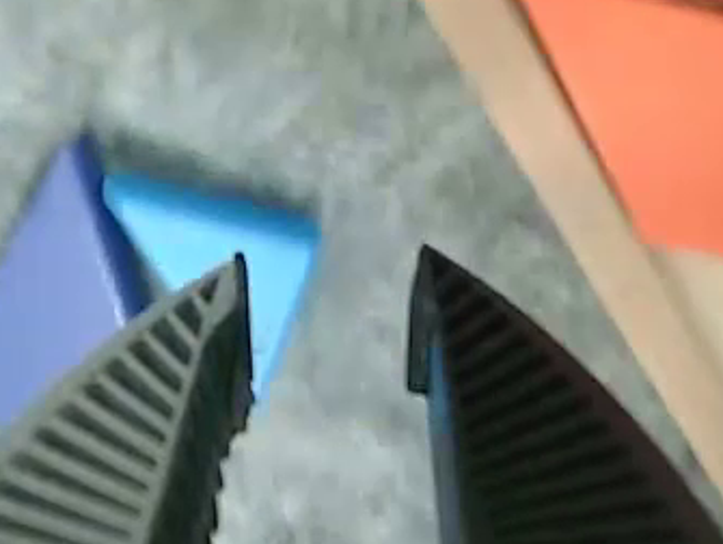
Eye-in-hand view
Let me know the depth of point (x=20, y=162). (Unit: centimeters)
~15.0 centimeters.

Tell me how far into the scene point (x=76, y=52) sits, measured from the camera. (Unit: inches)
~5.6 inches.

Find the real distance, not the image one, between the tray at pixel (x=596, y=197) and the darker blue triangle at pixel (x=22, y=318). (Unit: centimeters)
~9.2 centimeters.

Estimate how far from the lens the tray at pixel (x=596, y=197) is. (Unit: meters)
~0.150 meters.

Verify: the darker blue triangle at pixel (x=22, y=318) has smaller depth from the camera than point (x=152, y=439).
No.

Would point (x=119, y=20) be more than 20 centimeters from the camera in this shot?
No.

